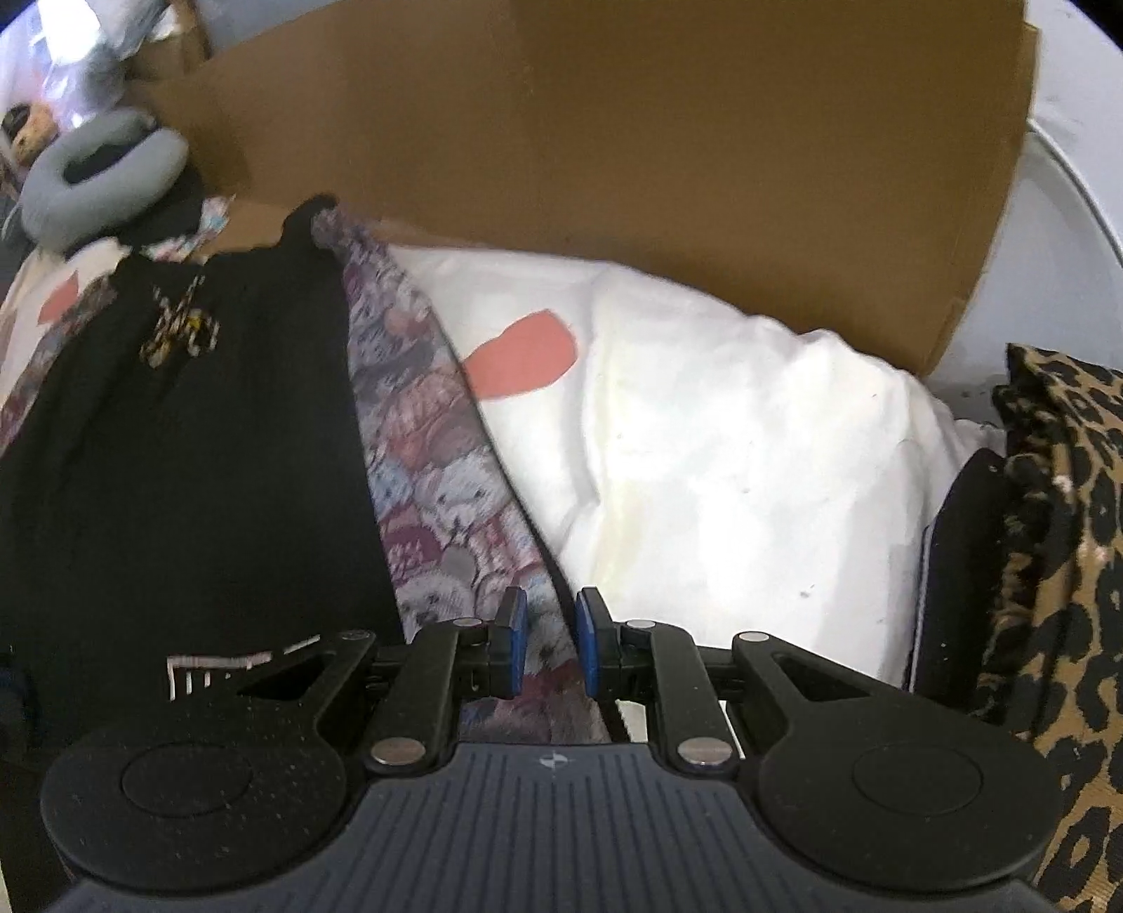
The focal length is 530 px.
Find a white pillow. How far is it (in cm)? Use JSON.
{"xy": [738, 457], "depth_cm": 20.1}
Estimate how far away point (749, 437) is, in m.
0.204
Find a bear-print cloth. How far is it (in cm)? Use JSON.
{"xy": [436, 478], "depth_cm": 20.0}
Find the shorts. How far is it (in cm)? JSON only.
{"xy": [176, 457], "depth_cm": 22.8}
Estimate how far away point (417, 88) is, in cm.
28.0
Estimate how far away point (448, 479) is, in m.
0.198
